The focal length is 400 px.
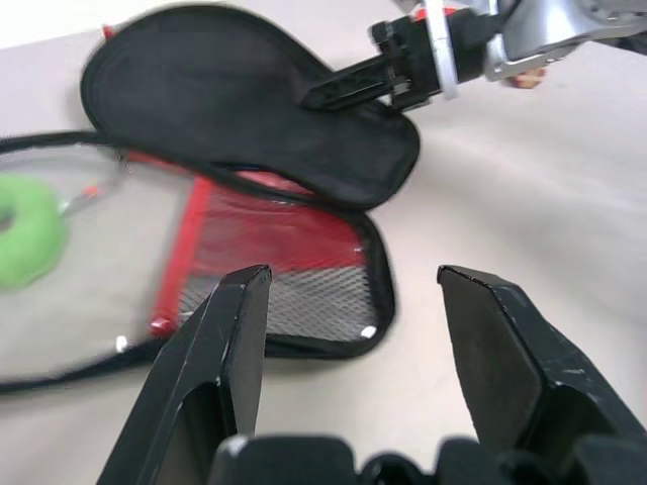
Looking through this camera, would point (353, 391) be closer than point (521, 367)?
No

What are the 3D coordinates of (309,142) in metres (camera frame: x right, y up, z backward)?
(-0.009, 0.077, -0.302)

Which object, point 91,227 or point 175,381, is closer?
point 175,381

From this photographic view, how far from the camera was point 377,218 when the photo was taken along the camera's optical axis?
26.9 centimetres

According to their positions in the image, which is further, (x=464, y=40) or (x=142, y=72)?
(x=142, y=72)

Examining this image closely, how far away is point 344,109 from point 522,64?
13.3 cm

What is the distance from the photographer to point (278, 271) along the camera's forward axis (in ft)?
0.743

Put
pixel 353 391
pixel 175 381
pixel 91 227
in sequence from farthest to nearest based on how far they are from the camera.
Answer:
pixel 91 227 > pixel 353 391 > pixel 175 381

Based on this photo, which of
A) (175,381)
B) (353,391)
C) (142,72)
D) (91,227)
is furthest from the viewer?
(142,72)

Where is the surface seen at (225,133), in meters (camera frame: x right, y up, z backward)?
(-0.071, 0.082, -0.295)

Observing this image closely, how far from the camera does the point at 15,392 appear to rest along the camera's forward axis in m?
0.167

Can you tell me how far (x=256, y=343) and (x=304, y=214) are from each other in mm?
181

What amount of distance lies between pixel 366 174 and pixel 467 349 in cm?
21.6

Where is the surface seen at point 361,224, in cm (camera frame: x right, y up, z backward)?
(2.5, 1.3, -25.6)

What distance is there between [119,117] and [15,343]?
17.6 cm

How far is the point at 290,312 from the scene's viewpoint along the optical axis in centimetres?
20.9

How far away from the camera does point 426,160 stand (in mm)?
324

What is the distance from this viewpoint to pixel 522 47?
0.249 m

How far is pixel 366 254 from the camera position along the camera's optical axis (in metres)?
0.242

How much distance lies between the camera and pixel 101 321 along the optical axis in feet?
0.640

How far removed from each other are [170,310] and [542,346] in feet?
0.578

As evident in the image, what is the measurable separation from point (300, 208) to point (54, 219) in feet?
0.481

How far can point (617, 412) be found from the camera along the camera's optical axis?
0.059 meters
